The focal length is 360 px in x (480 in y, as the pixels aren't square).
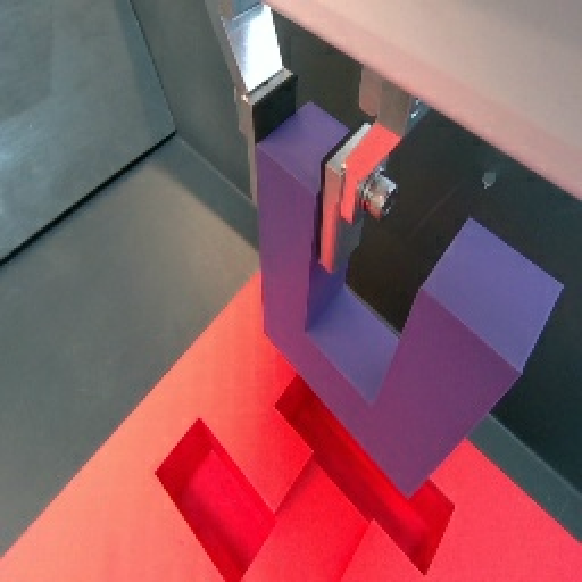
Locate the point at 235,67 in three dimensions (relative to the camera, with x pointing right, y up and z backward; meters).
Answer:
(-0.017, 0.058, -0.122)

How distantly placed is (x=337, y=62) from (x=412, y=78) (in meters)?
0.193

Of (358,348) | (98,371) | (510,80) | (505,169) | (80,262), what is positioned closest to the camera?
(510,80)

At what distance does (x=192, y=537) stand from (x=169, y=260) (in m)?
0.204

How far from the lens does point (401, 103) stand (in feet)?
0.314

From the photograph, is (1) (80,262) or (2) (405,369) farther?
(1) (80,262)

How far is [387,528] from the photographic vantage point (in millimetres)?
226

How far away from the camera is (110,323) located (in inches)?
12.08

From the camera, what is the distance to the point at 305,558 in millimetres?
189

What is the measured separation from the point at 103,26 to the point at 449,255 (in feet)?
1.401

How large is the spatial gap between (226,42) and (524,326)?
0.370ft

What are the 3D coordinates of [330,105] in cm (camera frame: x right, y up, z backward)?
(3.4, 10.3, -26.4)

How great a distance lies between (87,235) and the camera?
35.3 cm

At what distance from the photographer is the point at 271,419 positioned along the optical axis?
8.43 inches

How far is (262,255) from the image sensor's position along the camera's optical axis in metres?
0.167

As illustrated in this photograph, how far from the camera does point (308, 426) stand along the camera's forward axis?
25.7cm

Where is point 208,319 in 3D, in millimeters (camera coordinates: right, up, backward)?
(-67, -19, -309)

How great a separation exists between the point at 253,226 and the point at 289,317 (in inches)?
7.67

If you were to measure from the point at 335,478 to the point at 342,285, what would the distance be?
11.4 cm

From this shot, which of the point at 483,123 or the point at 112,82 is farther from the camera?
the point at 112,82

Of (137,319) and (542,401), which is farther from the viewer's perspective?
(137,319)

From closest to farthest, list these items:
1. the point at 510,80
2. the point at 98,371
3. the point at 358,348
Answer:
the point at 510,80, the point at 358,348, the point at 98,371

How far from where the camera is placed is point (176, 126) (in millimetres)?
421
